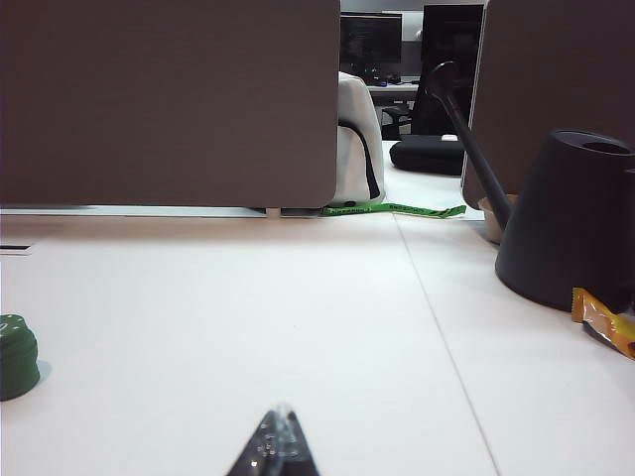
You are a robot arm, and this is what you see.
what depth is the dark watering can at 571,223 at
Roughly 0.47 metres
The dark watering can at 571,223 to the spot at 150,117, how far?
Roughly 0.57 metres
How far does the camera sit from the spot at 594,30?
Roughly 0.61 metres
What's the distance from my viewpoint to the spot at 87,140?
Roughly 0.68 metres
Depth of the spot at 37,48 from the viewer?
Roughly 0.63 metres
